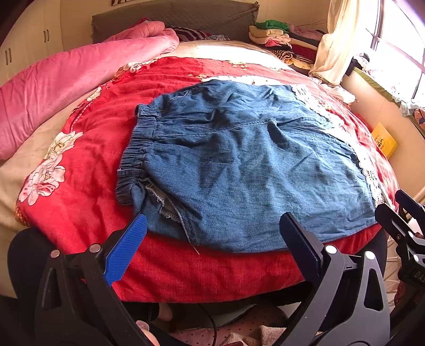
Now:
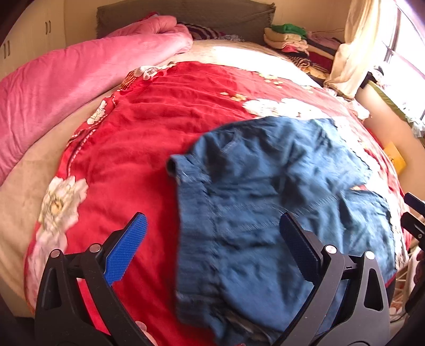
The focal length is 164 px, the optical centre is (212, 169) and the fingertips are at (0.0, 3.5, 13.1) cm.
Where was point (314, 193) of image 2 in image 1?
[241, 118]
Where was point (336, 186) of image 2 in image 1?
[266, 115]
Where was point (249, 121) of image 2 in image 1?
[197, 84]
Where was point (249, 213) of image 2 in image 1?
[181, 129]
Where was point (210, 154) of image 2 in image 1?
[164, 103]
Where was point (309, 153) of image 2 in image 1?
[248, 100]
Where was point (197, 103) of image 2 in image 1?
[166, 81]
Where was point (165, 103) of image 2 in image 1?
[142, 82]
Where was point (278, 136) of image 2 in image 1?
[219, 91]
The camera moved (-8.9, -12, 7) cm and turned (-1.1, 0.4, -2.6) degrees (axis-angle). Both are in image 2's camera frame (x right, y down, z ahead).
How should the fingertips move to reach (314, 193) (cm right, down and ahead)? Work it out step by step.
In image 1: (241, 118)
Lens distortion: too large to triangulate
Depth ≈ 19.0 cm
Right of the camera ≈ 13.9 cm
Down from the camera ≈ 3.2 cm
From the fingertips = (right, down, depth) - fingertips = (13.9, 3.2, 19.0) - (0.0, 3.5, 13.1) = (13.9, -0.3, 5.9) cm
Would the fingertips close on that exact spot? no
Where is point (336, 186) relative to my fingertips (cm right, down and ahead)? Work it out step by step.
In image 1: (266, 115)
Lens distortion: too large to triangulate
Depth ≈ 19.6 cm
Right of the camera ≈ 18.9 cm
Down from the camera ≈ 2.5 cm
From the fingertips = (right, down, depth) - fingertips = (18.9, 2.5, 19.6) - (0.0, 3.5, 13.1) = (18.9, -1.0, 6.5) cm
Would the fingertips close on that exact spot? no
